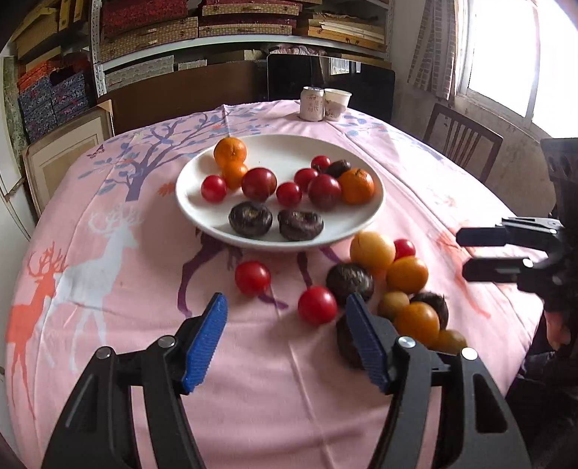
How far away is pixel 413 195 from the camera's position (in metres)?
0.317

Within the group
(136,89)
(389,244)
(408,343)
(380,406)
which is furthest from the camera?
(136,89)

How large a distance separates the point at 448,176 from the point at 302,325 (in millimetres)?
428

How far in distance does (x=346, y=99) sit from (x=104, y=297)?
0.650 metres

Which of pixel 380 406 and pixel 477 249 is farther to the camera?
pixel 477 249

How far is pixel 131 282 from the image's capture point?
0.608ft

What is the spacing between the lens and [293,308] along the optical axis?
184 mm

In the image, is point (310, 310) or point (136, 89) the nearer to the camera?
point (310, 310)

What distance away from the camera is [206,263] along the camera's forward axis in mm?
211

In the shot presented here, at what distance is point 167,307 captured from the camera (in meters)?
0.172

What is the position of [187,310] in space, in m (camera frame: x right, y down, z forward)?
(-0.086, 0.064, 0.173)

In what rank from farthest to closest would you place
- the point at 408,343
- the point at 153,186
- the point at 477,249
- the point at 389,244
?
the point at 153,186, the point at 477,249, the point at 389,244, the point at 408,343

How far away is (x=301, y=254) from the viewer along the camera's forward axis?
8.87 inches

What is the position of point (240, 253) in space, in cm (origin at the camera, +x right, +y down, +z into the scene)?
(-4.8, 1.9, 22.2)

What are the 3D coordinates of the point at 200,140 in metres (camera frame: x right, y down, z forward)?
(-0.192, -0.206, 0.443)

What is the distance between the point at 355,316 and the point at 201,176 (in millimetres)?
268

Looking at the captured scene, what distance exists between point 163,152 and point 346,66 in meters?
1.303

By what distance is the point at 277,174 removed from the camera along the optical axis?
322 millimetres

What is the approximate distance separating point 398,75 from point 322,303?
6.039ft

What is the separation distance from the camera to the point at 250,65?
0.996 m

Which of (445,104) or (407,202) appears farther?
(445,104)

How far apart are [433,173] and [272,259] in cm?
37.5

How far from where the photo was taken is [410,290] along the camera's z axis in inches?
7.01
